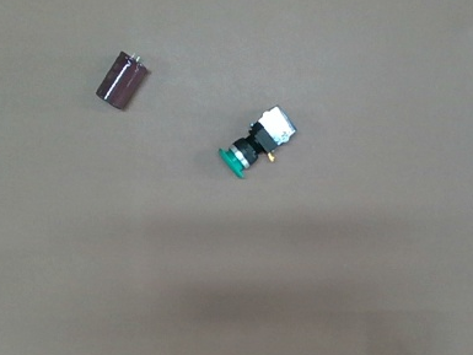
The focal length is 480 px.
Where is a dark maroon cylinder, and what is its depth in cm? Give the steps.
Location: (129, 71)
Edge pixels: (109, 102), (137, 56)
Span in the image = √((137 − 109)² + (102 − 56)²) = 54 px
Real span ≈ 5.4 cm
Distance = focal length × real span ÷ span in the image = 480 × 5.4 ÷ 54 = 48.0 cm
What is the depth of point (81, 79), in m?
0.499
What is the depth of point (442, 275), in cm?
53.2
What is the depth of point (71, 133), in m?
0.508
